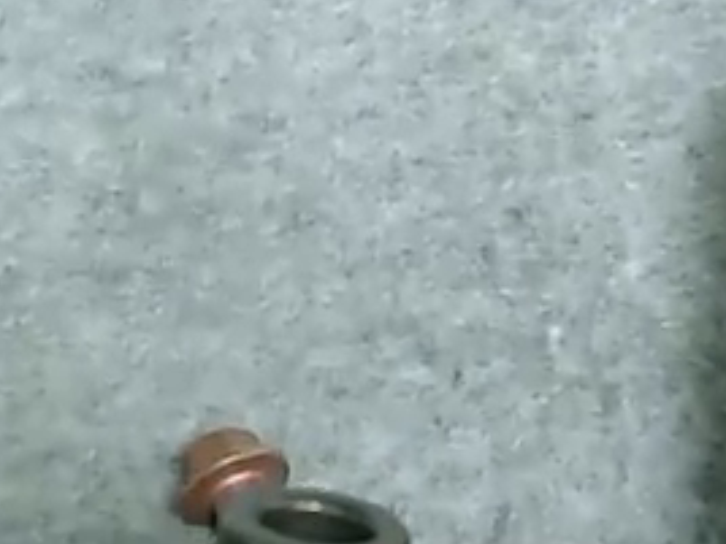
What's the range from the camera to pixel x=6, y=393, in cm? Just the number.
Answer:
24.1
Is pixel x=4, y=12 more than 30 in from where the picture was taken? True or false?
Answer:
false
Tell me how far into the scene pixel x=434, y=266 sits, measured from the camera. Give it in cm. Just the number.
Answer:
24.4
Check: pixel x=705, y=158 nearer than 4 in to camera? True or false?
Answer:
false
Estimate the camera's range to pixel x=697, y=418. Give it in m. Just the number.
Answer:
0.212
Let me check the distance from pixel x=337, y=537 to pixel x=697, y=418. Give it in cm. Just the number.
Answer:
11.2
